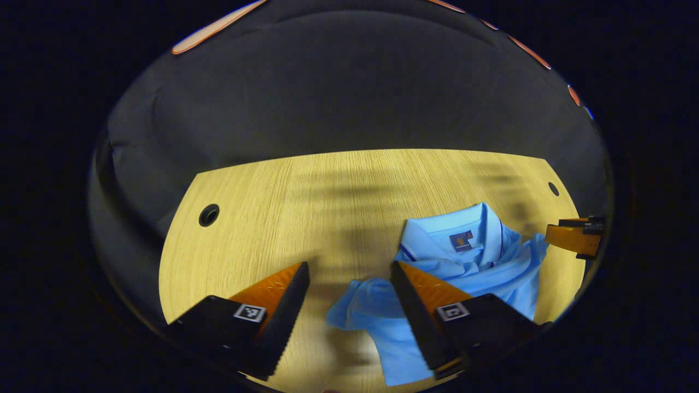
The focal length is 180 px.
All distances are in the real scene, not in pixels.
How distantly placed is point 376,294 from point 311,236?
126 millimetres

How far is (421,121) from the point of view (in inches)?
10.58

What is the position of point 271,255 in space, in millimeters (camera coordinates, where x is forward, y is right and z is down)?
(218, -109, 88)

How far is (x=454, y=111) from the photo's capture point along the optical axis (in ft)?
0.772

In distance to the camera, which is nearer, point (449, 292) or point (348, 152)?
point (449, 292)

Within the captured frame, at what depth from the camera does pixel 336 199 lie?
0.920 feet

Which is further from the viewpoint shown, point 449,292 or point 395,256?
point 395,256

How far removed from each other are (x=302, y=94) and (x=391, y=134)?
180 millimetres

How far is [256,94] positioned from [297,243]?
0.905ft

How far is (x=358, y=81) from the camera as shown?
200mm

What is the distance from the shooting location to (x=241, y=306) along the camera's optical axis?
6.3 centimetres

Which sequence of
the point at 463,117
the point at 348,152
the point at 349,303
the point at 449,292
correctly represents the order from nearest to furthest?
the point at 449,292 → the point at 349,303 → the point at 463,117 → the point at 348,152

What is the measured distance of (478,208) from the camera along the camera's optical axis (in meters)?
0.233

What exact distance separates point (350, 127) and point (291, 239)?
23.4 cm

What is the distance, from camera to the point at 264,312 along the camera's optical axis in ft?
0.206

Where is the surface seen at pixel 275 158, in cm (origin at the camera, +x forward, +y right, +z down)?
(35.8, -16.6, -10.8)

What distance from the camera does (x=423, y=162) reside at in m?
0.331

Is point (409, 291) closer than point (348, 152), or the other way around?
point (409, 291)

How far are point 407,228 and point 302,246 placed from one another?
0.477 ft

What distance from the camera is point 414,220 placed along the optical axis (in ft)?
0.760

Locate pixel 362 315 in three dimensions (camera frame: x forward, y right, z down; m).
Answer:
(0.146, 0.014, 0.137)

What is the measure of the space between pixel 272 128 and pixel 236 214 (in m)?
0.189

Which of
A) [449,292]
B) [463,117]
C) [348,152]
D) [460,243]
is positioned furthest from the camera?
[348,152]
